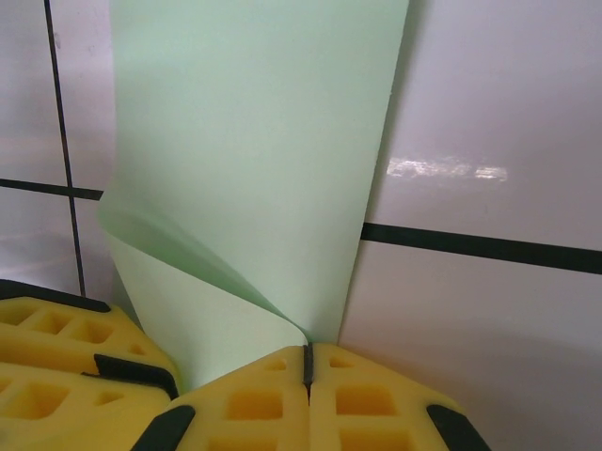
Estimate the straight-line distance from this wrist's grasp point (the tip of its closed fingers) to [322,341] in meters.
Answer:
0.007

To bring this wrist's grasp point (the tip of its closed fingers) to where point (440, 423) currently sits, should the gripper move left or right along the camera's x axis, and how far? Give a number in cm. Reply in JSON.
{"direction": "right", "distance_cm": 2.0}

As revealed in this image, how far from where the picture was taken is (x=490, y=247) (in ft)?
0.229

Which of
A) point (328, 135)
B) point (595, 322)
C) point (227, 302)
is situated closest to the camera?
point (595, 322)

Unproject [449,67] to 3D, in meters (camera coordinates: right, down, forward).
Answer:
(0.027, -0.030, 0.068)

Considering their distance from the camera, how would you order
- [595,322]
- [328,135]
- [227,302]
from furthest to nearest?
[227,302]
[328,135]
[595,322]

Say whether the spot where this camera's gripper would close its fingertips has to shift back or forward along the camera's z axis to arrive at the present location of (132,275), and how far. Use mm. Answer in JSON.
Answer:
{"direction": "forward", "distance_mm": 32}

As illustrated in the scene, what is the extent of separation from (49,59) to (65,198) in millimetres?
54

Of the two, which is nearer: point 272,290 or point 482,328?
point 482,328

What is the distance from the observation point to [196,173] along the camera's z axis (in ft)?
0.356

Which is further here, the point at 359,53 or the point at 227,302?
the point at 227,302

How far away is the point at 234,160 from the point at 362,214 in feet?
0.128

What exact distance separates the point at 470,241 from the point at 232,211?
0.201 ft

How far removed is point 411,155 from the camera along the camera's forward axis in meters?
0.075

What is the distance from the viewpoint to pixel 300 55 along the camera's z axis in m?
0.084

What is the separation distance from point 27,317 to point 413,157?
12.1cm

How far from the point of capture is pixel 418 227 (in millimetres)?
76

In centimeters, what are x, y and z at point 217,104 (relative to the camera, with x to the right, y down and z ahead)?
(-2.2, -3.4, 9.9)

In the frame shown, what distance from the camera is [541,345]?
68 mm

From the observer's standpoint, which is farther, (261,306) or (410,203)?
(261,306)

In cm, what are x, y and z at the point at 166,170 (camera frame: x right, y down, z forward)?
(-4.2, -1.8, 11.6)

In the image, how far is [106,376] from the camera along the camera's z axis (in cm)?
10.4

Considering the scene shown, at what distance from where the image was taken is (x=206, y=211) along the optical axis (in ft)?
0.358

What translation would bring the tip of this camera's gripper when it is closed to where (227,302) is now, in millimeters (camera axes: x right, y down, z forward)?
(-23, -14, 14)

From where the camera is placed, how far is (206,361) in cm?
11.5

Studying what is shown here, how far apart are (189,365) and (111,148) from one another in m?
0.079
